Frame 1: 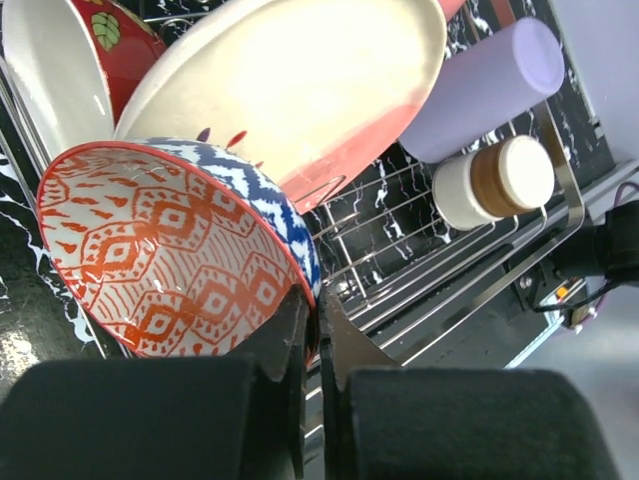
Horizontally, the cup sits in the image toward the right.
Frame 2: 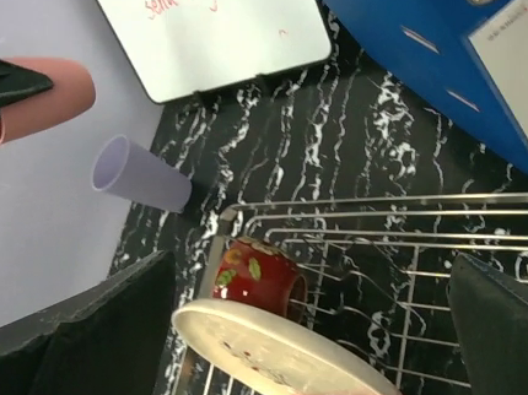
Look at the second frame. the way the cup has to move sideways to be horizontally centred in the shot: right.
